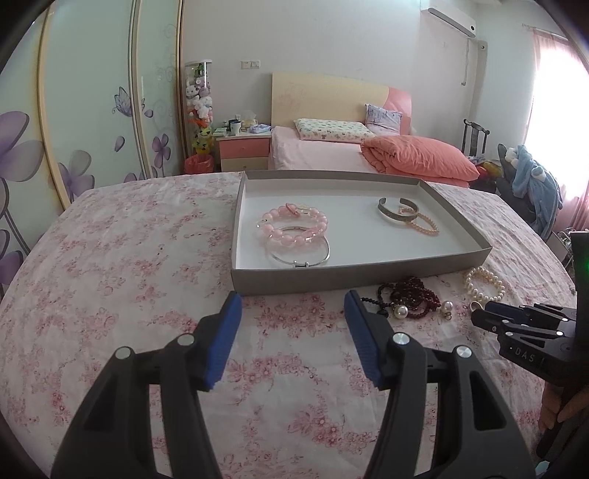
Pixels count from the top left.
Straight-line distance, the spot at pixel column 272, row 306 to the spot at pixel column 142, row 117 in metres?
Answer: About 1.55 m.
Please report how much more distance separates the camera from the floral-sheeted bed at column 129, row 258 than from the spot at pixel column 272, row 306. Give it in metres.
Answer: That's about 0.03 m.
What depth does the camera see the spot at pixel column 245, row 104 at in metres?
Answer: I'd estimate 1.83 m.
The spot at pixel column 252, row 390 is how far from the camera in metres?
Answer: It's 0.13 m away.
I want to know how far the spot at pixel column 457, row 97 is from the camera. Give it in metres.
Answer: Estimated at 1.86 m.
